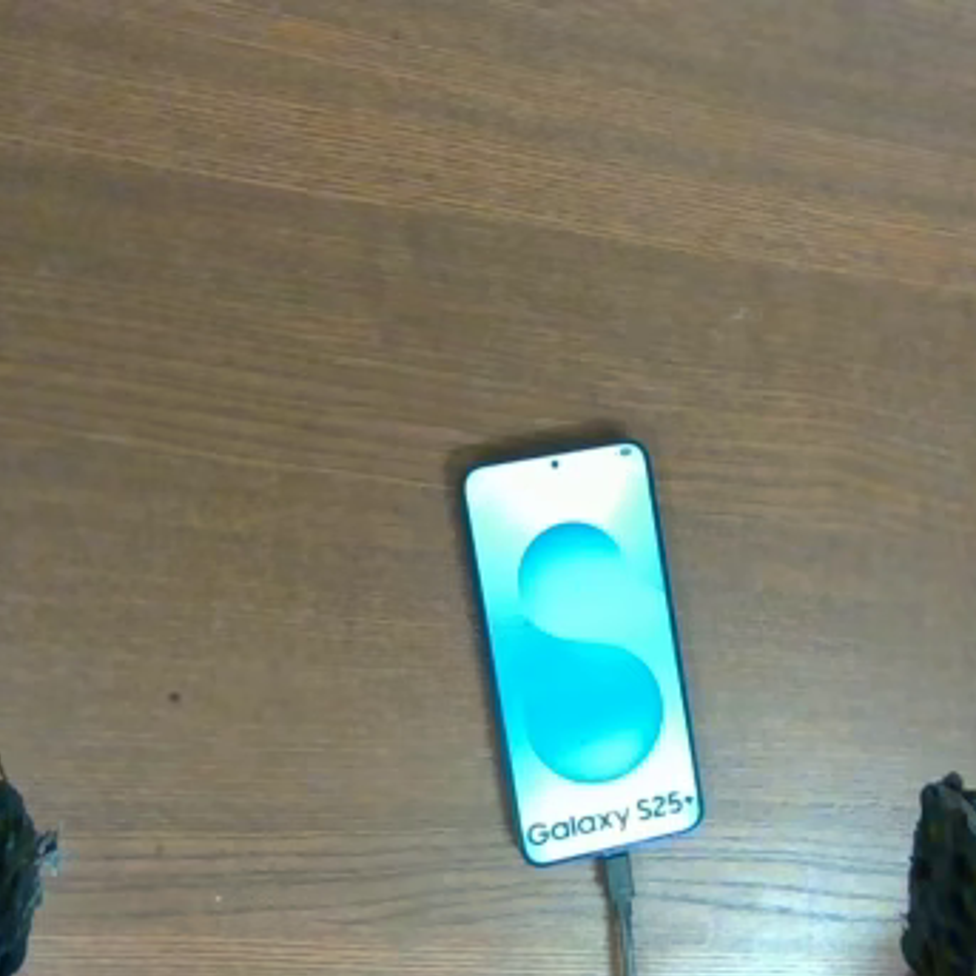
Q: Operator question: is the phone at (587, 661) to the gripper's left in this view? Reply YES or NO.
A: NO
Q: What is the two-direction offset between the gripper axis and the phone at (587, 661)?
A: 1.5 inches to the right and 5.4 inches down
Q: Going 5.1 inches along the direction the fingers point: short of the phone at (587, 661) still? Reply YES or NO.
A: YES
